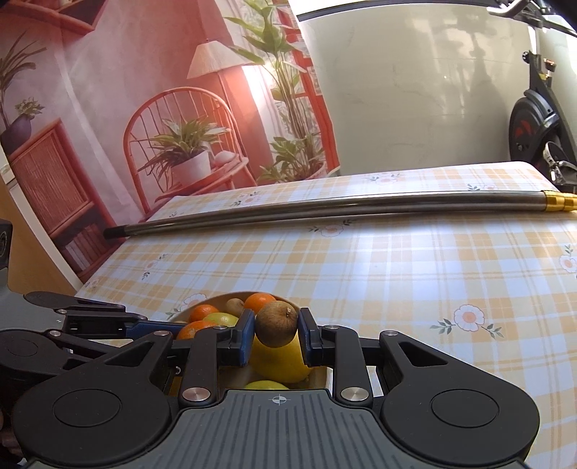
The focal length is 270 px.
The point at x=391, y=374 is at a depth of 7.1 centimetres.
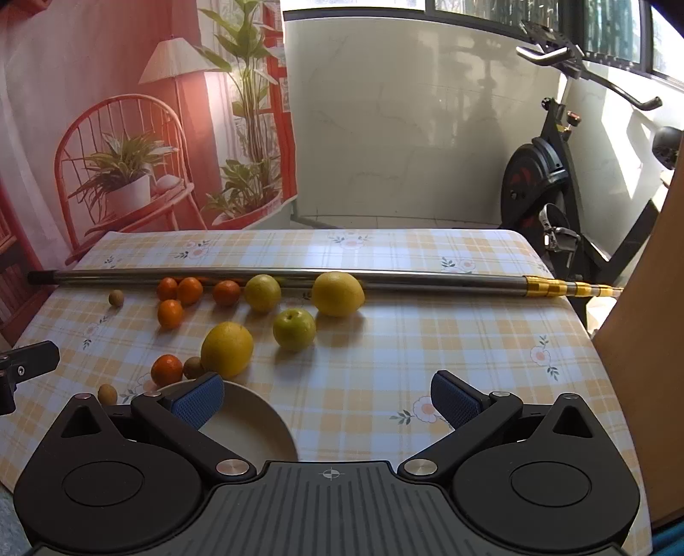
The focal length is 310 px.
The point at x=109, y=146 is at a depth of 60.9 centimetres.
